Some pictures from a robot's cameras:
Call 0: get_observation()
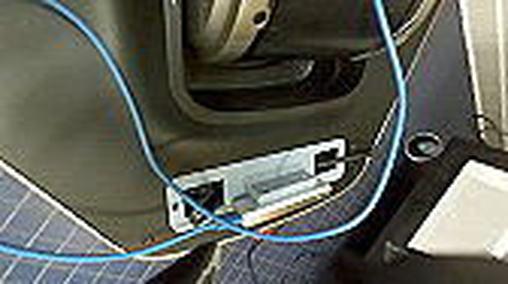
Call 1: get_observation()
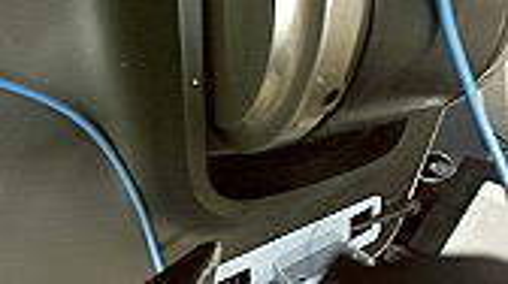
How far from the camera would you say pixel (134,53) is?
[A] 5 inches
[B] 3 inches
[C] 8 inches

A

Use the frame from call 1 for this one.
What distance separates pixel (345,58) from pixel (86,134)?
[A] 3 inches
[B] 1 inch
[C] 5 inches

C

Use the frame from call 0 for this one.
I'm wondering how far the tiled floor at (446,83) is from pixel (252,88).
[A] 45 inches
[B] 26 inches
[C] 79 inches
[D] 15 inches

A

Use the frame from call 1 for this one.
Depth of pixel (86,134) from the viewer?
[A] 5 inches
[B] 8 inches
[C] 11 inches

A

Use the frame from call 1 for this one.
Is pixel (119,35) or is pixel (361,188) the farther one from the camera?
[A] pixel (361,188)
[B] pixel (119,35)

A

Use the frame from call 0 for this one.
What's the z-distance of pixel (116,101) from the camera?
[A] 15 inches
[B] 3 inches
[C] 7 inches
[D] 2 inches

C

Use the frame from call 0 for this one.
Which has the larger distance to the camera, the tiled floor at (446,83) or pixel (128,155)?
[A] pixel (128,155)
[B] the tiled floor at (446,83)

B

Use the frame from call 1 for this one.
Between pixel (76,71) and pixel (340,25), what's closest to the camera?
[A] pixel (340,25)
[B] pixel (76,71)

A

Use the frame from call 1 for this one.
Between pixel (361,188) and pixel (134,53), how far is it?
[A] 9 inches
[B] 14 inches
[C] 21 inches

A

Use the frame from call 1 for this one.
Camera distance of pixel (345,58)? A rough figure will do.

3 inches

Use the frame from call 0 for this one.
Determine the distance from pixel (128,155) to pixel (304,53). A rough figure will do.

6 inches

